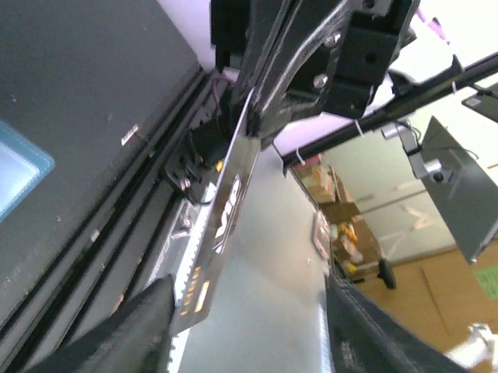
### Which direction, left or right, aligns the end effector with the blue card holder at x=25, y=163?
left

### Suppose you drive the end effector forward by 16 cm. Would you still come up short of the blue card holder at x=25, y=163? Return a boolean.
false

